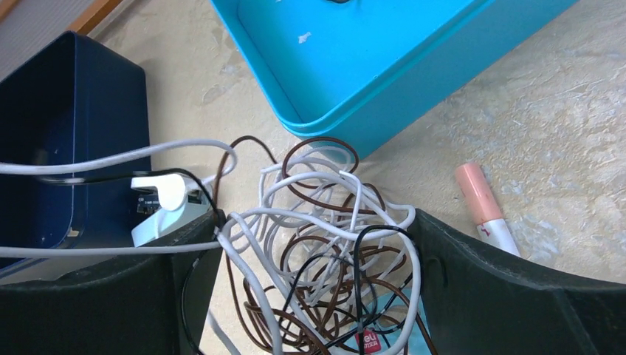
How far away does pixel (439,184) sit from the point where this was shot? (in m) Close to 0.173 m.
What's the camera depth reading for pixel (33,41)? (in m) Close to 0.418 m.
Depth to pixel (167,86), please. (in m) It's about 0.288 m away.
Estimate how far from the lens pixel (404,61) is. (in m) About 0.136 m from the camera.
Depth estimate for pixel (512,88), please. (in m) Around 0.167 m.
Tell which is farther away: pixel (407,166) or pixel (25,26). I'd go with pixel (25,26).
